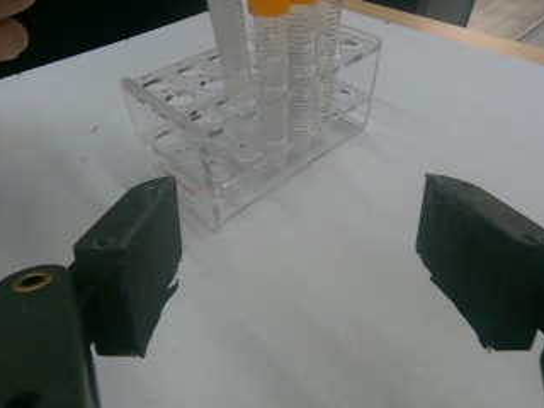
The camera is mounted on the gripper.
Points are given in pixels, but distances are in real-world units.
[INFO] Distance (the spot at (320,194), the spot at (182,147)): 0.096 m
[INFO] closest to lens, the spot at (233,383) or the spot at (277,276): the spot at (233,383)
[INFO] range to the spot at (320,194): 0.251 m
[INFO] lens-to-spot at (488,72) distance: 0.363 m
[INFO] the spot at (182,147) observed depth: 0.235 m
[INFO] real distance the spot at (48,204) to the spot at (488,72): 0.406 m
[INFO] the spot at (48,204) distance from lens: 0.253 m
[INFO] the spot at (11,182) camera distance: 0.269 m
